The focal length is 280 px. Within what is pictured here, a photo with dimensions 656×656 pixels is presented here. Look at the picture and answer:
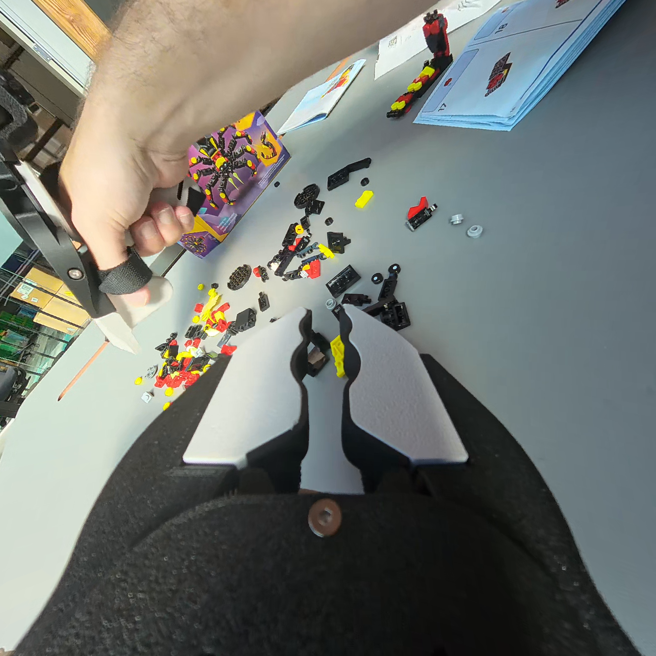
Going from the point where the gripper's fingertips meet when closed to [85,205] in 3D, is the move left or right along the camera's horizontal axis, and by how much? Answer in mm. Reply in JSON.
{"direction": "left", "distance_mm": 151}

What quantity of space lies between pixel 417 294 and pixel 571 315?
71 mm

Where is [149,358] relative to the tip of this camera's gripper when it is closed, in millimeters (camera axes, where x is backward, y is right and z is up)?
(-189, -215, -46)

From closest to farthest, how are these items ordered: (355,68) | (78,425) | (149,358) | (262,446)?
(262,446) → (149,358) → (78,425) → (355,68)

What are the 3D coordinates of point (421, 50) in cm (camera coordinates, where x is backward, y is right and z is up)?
(-31.5, 10.7, 31.8)

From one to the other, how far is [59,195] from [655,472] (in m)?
0.317

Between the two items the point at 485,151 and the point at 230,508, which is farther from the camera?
the point at 485,151

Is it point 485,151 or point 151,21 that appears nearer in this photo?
point 151,21

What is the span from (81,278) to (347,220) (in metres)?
0.198

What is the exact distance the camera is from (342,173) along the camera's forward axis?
0.272 metres

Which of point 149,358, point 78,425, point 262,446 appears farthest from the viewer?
point 78,425

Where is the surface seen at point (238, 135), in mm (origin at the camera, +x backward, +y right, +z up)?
(-337, -110, 236)

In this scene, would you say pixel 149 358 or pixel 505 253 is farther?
pixel 149 358

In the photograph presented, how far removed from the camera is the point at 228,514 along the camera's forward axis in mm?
50

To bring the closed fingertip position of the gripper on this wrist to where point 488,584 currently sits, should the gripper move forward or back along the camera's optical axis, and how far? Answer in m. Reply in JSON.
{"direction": "back", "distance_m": 0.101}

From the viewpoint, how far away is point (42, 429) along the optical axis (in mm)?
418

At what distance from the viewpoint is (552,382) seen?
0.367 feet

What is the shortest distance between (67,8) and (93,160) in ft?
8.187

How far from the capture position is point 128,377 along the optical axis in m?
0.339

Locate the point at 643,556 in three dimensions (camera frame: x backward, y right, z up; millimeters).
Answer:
(-81, 93, -67)

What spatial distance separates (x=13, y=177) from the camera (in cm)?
15.1

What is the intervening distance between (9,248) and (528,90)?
4273 mm

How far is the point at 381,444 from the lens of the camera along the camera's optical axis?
0.066m

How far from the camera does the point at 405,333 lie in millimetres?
159

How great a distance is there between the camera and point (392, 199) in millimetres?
223

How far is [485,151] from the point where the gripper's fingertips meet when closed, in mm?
164

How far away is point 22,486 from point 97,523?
0.504 metres
